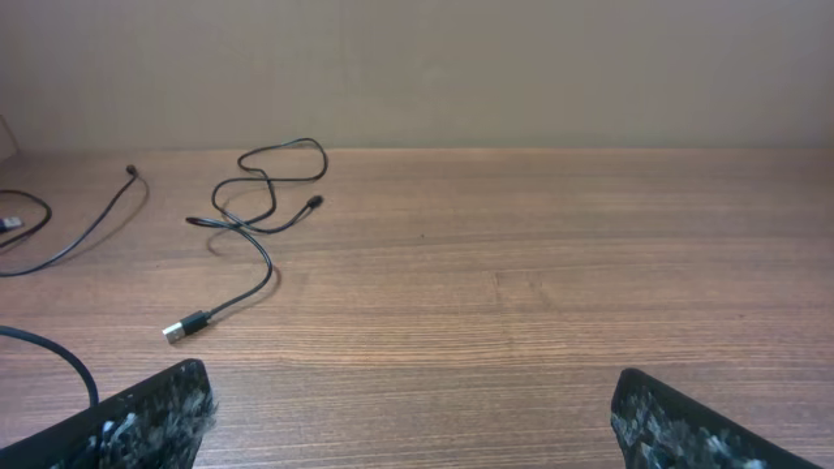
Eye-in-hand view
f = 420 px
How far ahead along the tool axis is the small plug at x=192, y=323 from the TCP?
Around 182 millimeters
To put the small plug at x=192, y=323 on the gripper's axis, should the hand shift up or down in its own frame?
Down
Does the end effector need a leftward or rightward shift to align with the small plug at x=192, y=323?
Left
